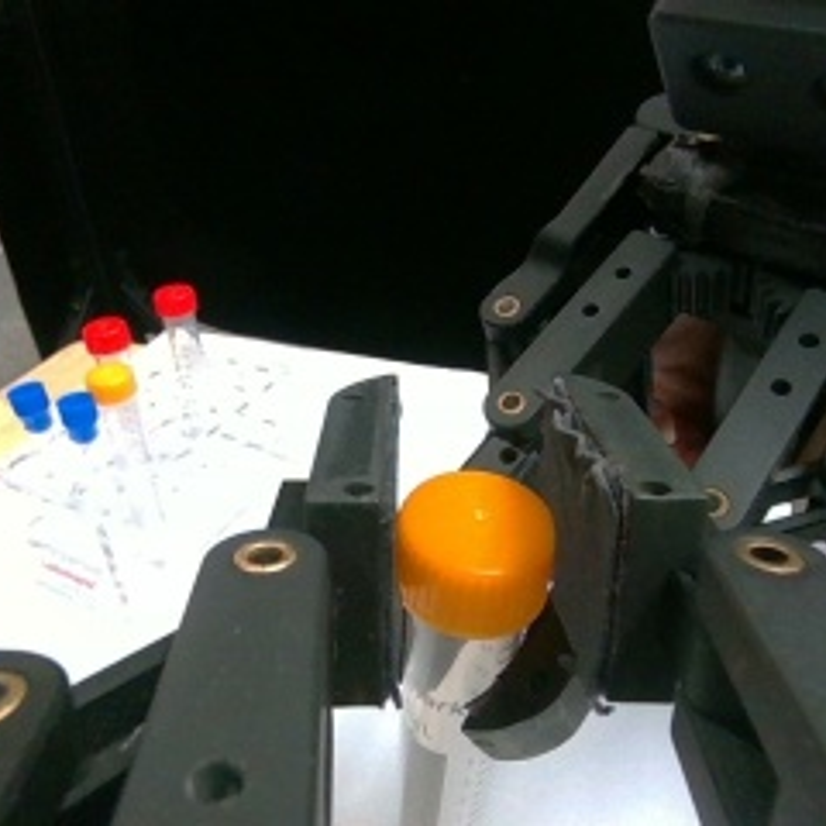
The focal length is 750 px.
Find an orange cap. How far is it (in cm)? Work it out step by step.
Pixel: (476, 524)
Edges: (474, 473), (474, 638)
Apparent size = 638 - 473 = 165 px
Actual size ≈ 2.0 cm
Distance from the camera = focal length · actual size / apparent size = 750 · 2.0 / 165 = 9.1 cm
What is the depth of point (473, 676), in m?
0.092
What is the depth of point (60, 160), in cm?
131.9
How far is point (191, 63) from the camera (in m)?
1.081
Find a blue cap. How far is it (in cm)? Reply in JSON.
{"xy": [25, 394], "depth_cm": 33.2}
